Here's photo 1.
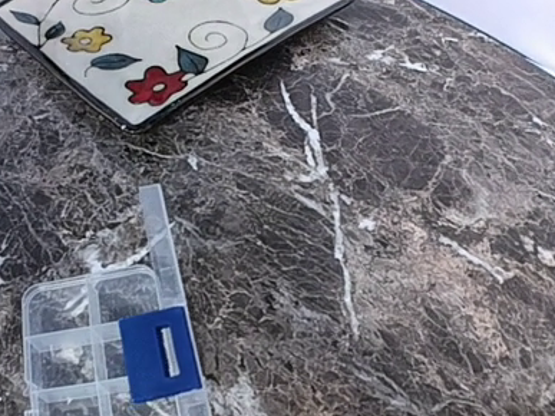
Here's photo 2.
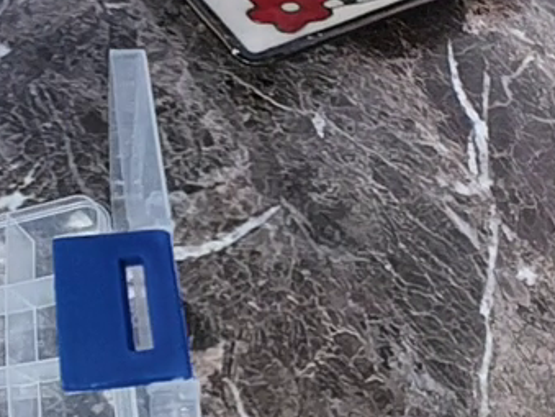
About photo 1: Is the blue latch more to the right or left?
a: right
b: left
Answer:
b: left
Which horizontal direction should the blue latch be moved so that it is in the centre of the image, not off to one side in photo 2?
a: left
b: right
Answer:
b: right
